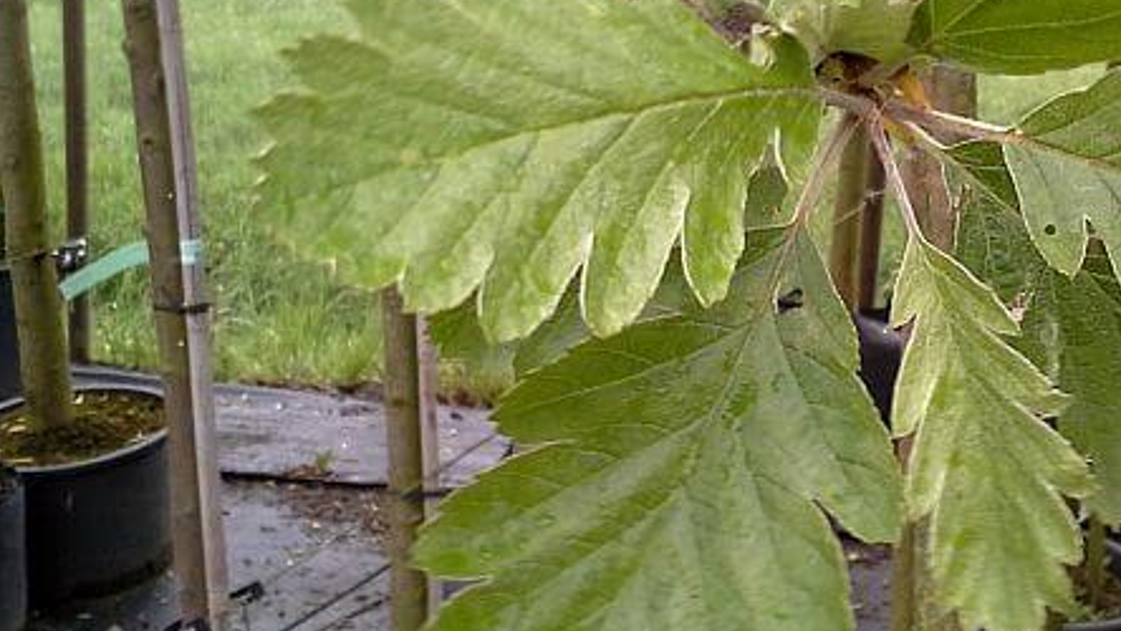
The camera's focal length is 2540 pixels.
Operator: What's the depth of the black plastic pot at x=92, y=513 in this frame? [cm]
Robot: 376.7cm.
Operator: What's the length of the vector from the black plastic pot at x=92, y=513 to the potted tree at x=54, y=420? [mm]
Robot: 199mm.
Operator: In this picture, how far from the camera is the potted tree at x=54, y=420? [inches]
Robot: 153.0in.
